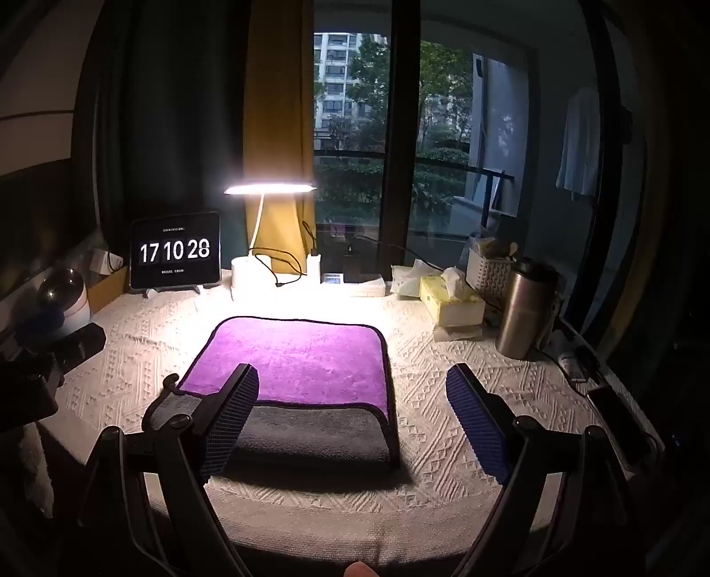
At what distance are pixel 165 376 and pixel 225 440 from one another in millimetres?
361

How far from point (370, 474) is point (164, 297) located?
57.7 centimetres

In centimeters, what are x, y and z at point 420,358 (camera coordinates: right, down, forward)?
(11.1, 11.1, 42.8)

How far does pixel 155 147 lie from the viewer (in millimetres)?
501

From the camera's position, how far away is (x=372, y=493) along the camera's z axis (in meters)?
0.221

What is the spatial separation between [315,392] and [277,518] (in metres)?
0.182

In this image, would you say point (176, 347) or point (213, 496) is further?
point (176, 347)

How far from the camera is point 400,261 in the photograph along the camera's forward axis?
764mm

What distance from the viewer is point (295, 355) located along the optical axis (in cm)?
41.5

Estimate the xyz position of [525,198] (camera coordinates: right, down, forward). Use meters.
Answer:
(1.477, -0.779, 1.896)

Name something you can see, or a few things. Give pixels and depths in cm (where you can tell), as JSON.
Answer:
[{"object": "tissue box", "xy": [451, 302], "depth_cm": 45.6}, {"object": "white basket", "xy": [491, 273], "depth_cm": 55.6}, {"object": "steel bottle", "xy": [524, 311], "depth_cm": 37.8}, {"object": "phone", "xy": [621, 426]}]

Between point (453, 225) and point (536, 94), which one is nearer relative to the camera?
point (536, 94)

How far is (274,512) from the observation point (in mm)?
191

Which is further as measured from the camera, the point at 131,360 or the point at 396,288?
the point at 396,288

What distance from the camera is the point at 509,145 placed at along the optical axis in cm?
189.9

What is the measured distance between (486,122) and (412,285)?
8.253 ft

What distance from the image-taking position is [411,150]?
25.12 inches

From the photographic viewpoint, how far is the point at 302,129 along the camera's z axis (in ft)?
1.651
